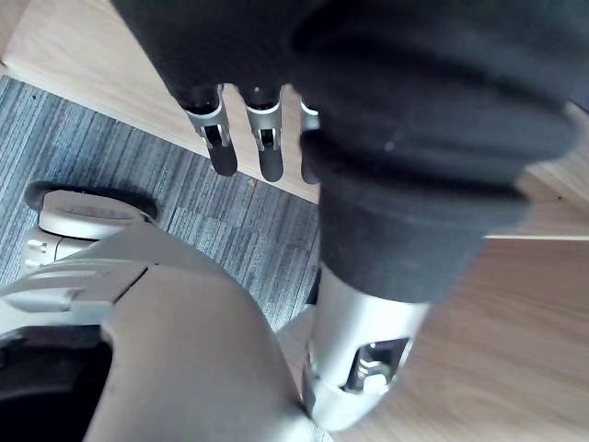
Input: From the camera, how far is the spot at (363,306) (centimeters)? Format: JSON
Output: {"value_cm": 6.0}
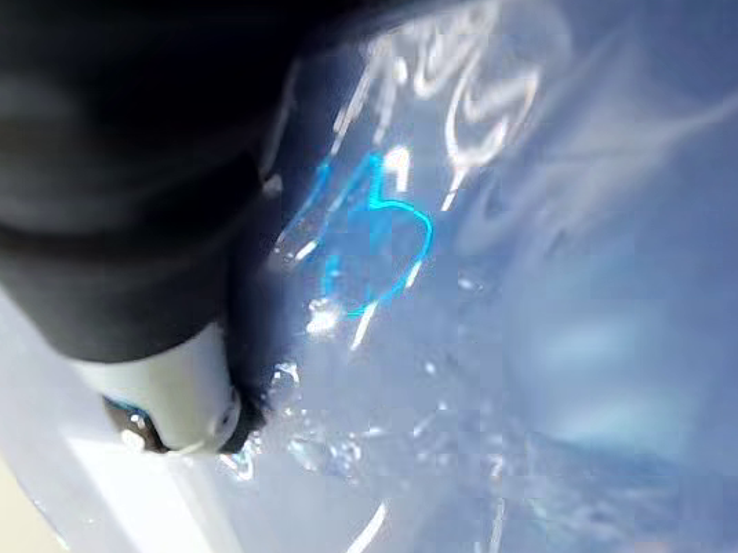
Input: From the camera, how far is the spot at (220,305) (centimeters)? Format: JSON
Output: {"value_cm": 7.8}
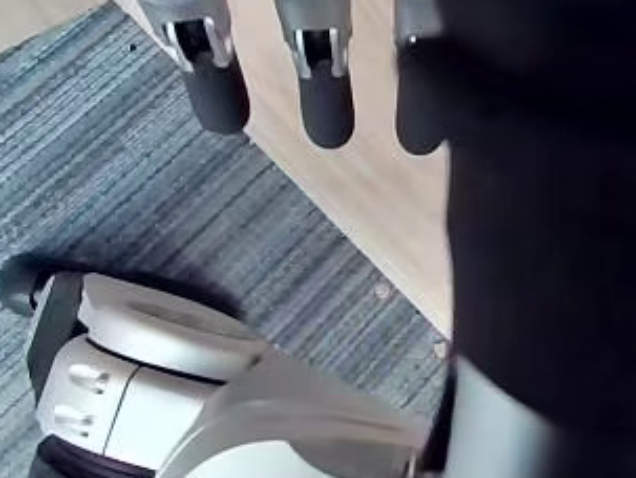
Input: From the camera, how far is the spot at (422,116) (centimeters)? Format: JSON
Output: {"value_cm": 5.4}
